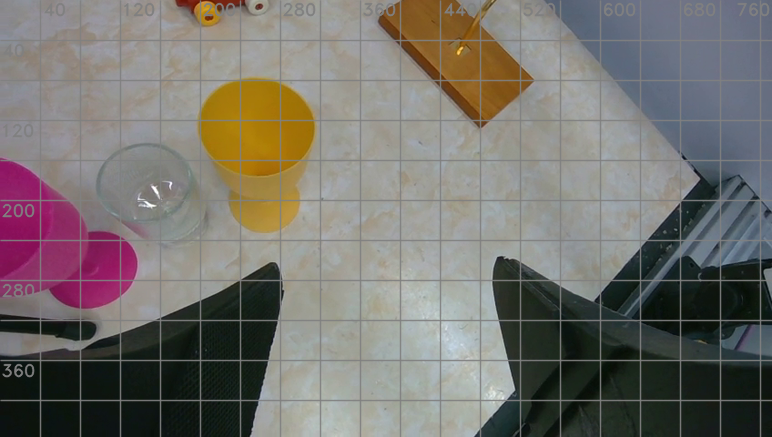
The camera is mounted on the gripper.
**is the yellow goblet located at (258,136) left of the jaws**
yep

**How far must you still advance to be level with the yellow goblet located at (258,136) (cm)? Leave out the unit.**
20.7

